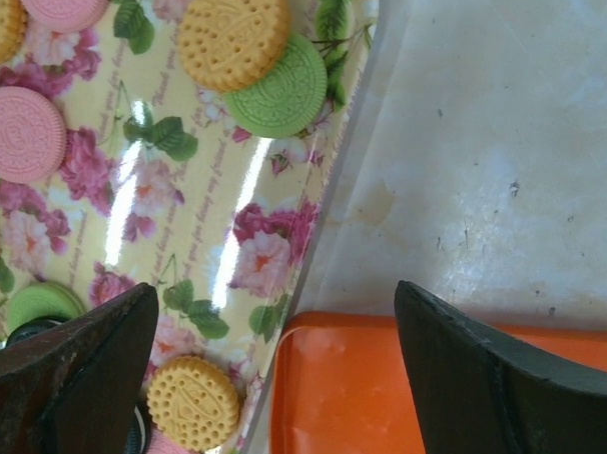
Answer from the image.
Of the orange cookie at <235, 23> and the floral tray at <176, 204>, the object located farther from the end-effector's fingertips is the orange cookie.
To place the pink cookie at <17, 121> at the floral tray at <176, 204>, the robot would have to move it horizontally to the right in the image.
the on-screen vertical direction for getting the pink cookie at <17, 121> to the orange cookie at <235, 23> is up
